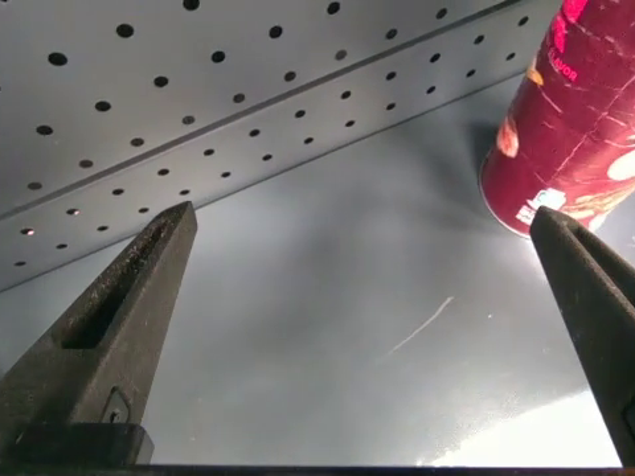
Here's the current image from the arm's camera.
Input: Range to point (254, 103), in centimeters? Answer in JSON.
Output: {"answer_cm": 19.2}
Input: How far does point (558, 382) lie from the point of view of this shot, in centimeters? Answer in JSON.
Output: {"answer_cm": 18.6}
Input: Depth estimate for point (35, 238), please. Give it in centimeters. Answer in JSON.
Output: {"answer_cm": 20.8}
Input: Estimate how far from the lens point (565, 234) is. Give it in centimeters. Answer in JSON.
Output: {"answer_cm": 10.7}
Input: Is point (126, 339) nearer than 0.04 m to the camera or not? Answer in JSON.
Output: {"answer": false}
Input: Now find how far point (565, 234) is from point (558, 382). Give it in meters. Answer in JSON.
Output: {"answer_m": 0.110}
